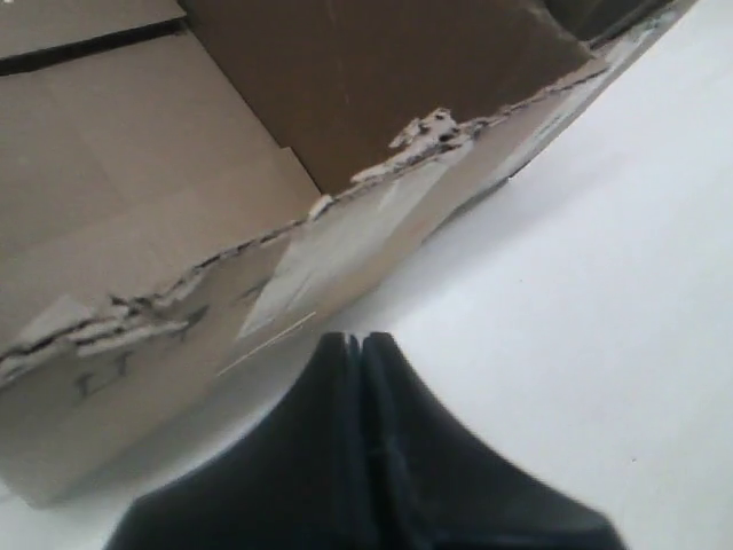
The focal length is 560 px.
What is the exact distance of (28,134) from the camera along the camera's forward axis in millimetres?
312

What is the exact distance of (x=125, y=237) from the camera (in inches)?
11.93

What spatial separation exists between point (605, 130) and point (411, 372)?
46.1cm

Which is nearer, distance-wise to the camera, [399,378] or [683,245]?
[399,378]

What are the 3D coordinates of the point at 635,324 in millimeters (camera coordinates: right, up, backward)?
(190, -53, -398)

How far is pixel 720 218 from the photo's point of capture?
48.4cm

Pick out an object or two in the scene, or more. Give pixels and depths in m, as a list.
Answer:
- cardboard box (171, 228): 0.314 m

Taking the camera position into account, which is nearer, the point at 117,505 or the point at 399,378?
the point at 399,378

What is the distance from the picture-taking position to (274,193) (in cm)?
34.6

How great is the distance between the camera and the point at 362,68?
0.28 metres

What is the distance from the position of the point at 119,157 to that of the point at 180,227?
5.5 centimetres

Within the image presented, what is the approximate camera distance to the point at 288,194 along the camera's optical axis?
0.35 m

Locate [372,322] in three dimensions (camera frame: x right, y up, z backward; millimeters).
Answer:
(5, -44, -337)

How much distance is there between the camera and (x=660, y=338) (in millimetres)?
400

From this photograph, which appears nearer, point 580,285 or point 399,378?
point 399,378

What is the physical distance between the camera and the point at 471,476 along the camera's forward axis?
6.6 centimetres

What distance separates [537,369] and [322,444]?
310mm

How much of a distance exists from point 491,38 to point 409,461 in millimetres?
187
